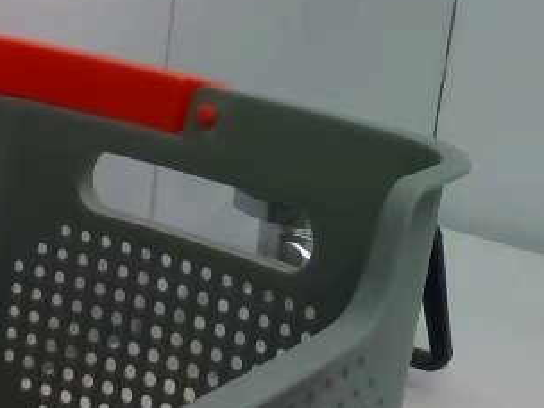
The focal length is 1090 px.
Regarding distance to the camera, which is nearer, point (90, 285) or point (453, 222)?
point (90, 285)

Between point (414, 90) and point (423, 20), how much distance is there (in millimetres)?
61

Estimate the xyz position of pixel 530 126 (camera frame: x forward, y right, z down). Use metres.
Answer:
(0.935, 0.225, -0.067)

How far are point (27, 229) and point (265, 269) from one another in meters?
0.114

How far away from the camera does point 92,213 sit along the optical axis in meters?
0.460

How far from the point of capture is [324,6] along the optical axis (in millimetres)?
778

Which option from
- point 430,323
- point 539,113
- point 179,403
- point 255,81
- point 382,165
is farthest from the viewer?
point 539,113

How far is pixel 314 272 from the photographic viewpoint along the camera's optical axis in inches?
16.03

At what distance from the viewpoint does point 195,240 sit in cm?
44.0

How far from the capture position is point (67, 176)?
463 mm

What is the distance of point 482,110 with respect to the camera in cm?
95.2

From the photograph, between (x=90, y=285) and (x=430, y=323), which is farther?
(x=430, y=323)

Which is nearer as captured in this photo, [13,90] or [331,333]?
[331,333]

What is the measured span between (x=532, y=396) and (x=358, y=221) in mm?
295

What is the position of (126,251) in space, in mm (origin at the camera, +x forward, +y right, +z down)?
(456, -59, 19)

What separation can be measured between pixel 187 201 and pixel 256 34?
0.390ft

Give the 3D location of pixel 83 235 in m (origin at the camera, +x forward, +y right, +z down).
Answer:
(0.463, -0.077, 0.013)

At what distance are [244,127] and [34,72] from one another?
0.331 feet

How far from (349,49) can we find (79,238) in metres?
0.407

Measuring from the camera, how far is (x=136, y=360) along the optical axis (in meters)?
0.458

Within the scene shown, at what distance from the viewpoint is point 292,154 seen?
0.407 meters

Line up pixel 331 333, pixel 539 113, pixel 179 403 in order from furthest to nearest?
pixel 539 113 → pixel 179 403 → pixel 331 333

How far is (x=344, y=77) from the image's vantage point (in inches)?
32.51
